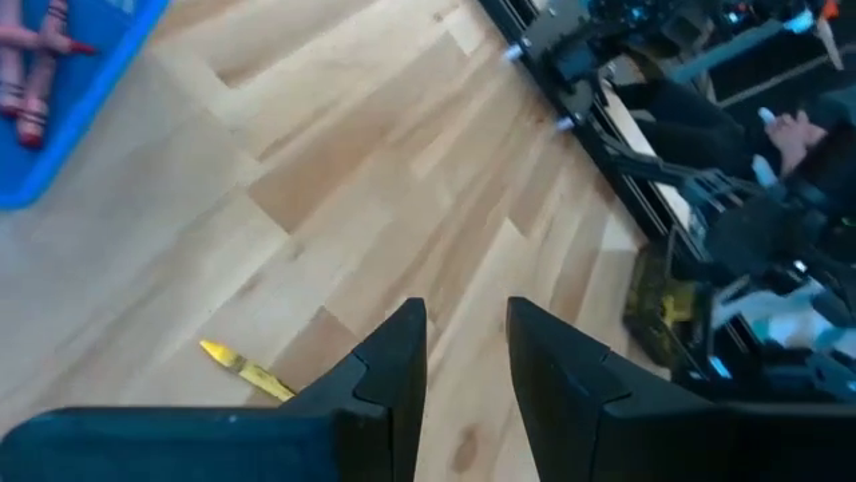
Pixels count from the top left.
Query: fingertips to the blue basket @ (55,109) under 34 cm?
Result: yes
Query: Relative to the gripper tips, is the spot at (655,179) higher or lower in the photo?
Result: higher
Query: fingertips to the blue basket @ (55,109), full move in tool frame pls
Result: 19.5 cm to the left / 4.6 cm up / 12.4 cm forward
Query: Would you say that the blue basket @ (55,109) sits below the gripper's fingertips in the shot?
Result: no
